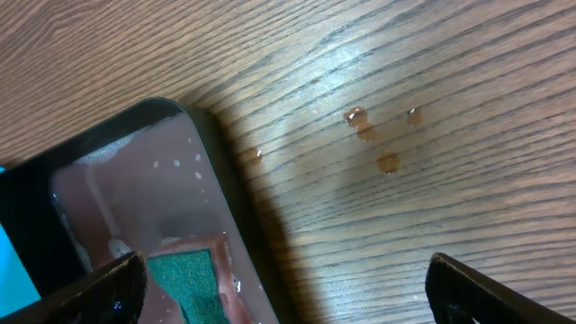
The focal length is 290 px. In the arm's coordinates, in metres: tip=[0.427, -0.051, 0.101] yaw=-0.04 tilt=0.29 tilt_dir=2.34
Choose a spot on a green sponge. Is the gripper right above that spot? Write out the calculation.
Green sponge: at (184, 279)
Spot straight below the gripper: (320, 178)
Gap right in the picture ≈ -0.088 m
Gap up in the picture ≈ -0.071 m
Picture right, in the arm's axes = (cos(yaw), sin(yaw)) = (cos(-0.04), sin(-0.04)) = (0.999, -0.040)
Picture up, in the arm's axes = (-sin(yaw), cos(yaw)) = (0.040, 0.999)
Move = gap right × picture right + gap up × picture up = -0.088 × (0.999, -0.040) + (-0.071) × (0.040, 0.999) = (-0.091, -0.067) m
New position = tip + move = (0.427, -0.051) + (-0.091, -0.067) = (0.336, -0.118) m
Distance to move = √((-0.091)² + (-0.067)²) = 0.113 m
Lined up (within 0.02 m)? 0.113 ≥ 0.02, so no
